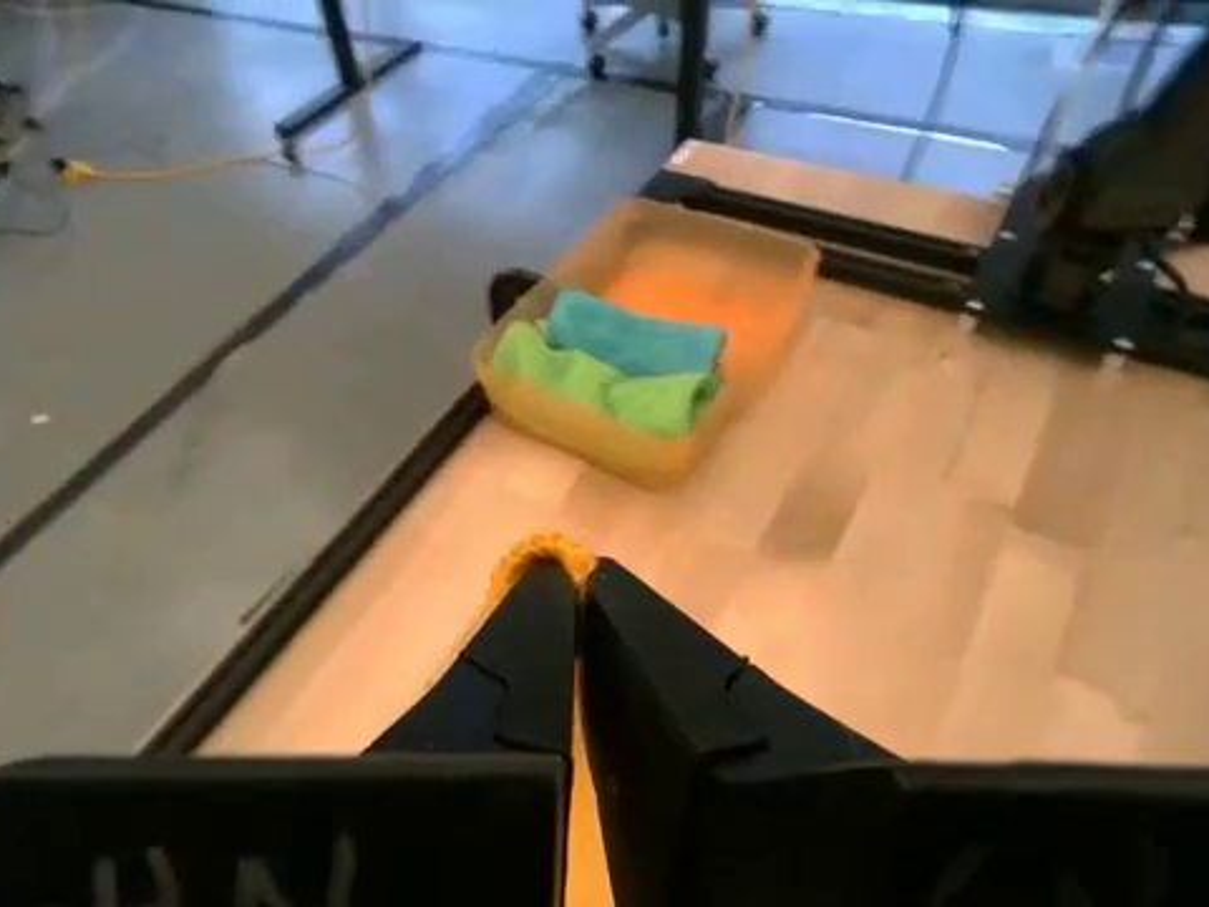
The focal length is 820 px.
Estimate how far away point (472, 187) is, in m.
2.443
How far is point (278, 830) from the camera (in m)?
0.035
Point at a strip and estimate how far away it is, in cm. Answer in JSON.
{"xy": [520, 104], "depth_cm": 274.7}
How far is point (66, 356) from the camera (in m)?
2.114
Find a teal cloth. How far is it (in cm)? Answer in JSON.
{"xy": [641, 343], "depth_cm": 64.9}
